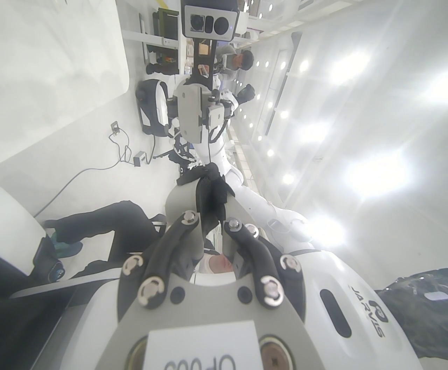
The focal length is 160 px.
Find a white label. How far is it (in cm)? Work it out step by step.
Position in the image: (229, 346)
Endpoints: (147, 345), (258, 345)
Apparent size = 258 − 147 = 111 px
Physical size ≈ 3.5 cm
Depth = focal length × physical size / apparent size = 160 × 3.5 / 111 = 5.0 cm
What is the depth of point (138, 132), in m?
2.031
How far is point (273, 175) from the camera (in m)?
6.026
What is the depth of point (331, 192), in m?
4.292
